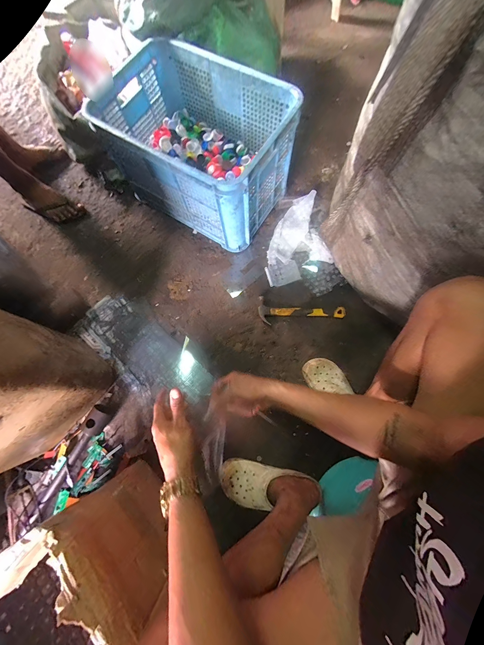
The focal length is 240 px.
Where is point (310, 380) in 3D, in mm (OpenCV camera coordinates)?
(200, 170, 695)

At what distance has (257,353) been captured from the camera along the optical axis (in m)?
0.785

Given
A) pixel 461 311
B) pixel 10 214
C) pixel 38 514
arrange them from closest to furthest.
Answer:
pixel 461 311 < pixel 38 514 < pixel 10 214

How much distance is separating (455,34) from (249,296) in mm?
638

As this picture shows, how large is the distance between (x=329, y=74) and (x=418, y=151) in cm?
97.9

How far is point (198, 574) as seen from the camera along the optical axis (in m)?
0.270

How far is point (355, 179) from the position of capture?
50.5cm

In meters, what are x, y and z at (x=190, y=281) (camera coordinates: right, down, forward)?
(-0.180, -0.144, 0.840)

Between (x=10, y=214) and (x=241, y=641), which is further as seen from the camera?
(x=10, y=214)

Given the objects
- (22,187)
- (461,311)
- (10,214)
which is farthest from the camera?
(10,214)

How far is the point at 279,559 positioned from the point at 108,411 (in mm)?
578

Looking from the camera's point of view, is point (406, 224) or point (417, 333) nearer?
point (417, 333)

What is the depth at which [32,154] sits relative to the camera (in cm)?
84.9

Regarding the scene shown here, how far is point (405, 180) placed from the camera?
436mm

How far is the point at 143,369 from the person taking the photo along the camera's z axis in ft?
2.465

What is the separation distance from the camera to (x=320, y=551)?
15.77 inches

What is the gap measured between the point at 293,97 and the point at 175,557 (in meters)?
0.935

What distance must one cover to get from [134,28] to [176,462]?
1.070 m

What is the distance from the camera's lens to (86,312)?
31.02 inches

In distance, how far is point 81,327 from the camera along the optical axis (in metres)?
0.778

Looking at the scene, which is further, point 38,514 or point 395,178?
point 38,514

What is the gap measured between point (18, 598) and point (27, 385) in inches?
14.61

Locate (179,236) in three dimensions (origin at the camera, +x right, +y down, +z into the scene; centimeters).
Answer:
(-22.9, -31.8, 88.0)
